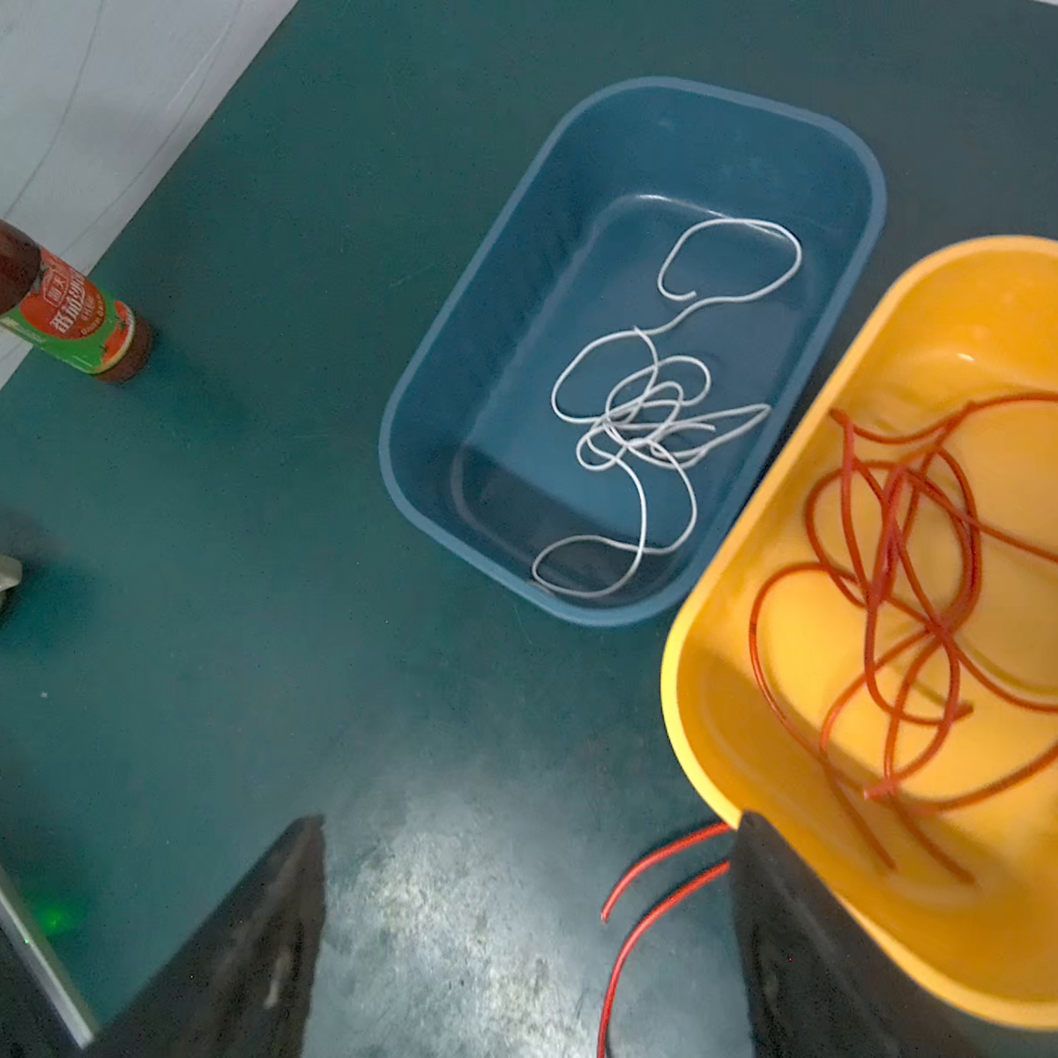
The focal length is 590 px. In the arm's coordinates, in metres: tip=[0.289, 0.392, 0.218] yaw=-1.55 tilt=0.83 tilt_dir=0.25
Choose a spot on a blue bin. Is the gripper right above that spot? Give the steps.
Blue bin: pixel (665, 156)
Going straight down, the gripper lands at: (618, 782)
Gap right in the image ≈ 0.048 m
Gap up in the image ≈ 0.321 m
Image right, in the arm's axes = (cos(yaw), sin(yaw)) = (cos(-1.55), sin(-1.55)) = (0.021, -1.000)
Image up, in the arm's axes = (-sin(yaw), cos(yaw)) = (1.000, 0.021)
Move = gap right · image right + gap up · image up = 0.048 · (0.021, -1.000) + 0.321 · (1.000, 0.021) = (0.322, -0.041) m
New position = tip + move = (0.289, 0.392) + (0.322, -0.041) = (0.611, 0.351) m
Length of the move = √(0.322² + (-0.041)²) = 0.325 m
Lined up (within 0.02 m)? 0.325 ≥ 0.02, so no
